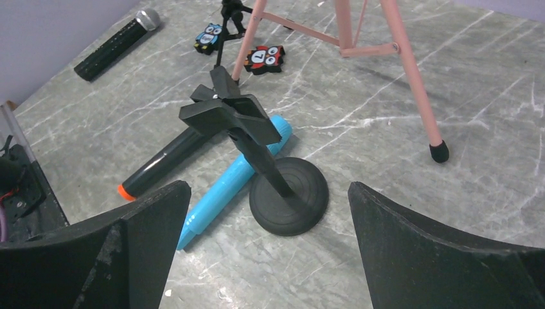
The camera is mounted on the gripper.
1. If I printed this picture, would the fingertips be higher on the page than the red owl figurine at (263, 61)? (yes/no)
no
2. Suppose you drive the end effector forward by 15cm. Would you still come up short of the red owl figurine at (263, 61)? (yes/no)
yes
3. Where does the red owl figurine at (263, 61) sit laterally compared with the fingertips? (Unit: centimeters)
left by 2.0cm
